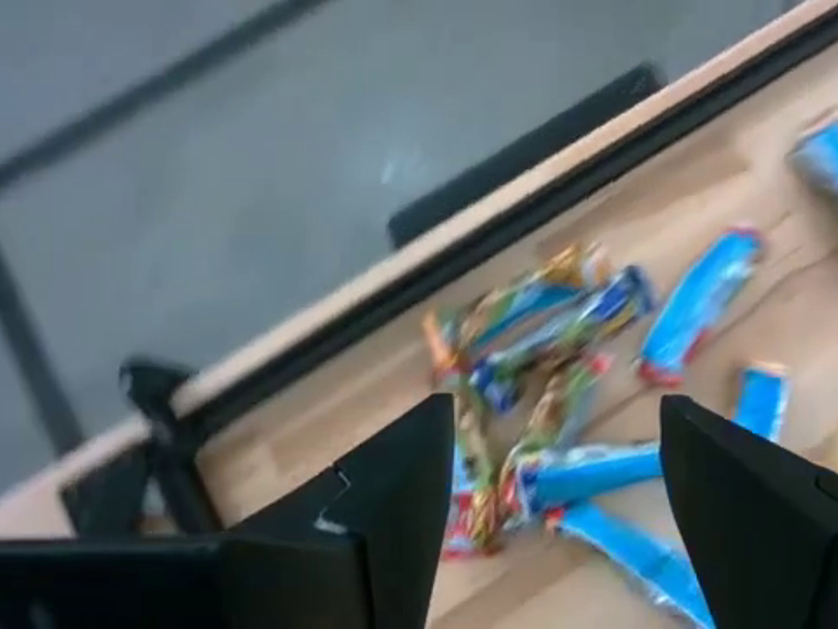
Prompt: Work out how long the wrapper at x=716, y=278 is. Use cm. Answer in JSON.
Response: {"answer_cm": 12.5}

Prompt: Looking at the picture, what's the actual width of the wrapper at x=716, y=278? Use cm. Answer in JSON.
Response: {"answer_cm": 3.3}

